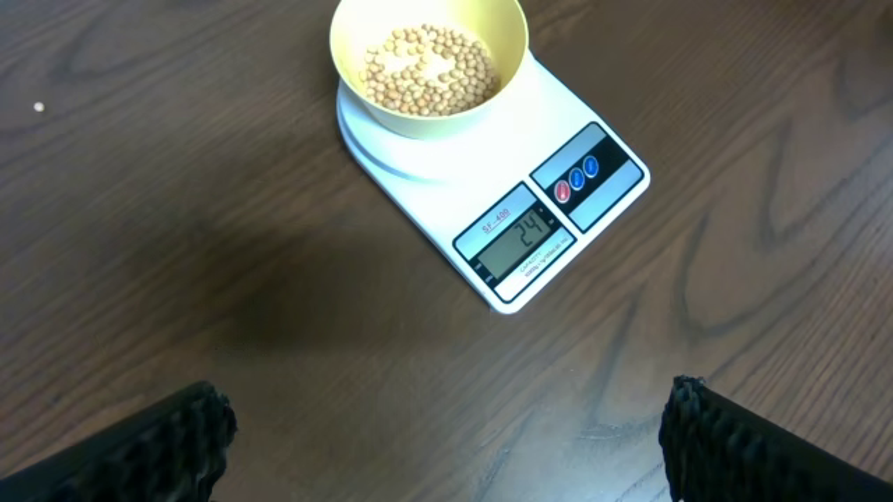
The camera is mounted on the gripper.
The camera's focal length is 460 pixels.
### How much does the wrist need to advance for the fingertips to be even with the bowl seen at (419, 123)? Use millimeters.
195 millimeters

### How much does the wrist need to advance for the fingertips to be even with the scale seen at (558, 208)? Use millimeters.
221 millimeters

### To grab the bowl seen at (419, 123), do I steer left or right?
left

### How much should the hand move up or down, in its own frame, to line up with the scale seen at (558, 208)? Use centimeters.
4 centimeters down

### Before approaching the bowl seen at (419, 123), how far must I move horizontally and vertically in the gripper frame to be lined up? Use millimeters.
18 millimeters to the left; 24 millimeters up

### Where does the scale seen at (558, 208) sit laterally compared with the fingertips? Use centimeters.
7 centimeters to the right

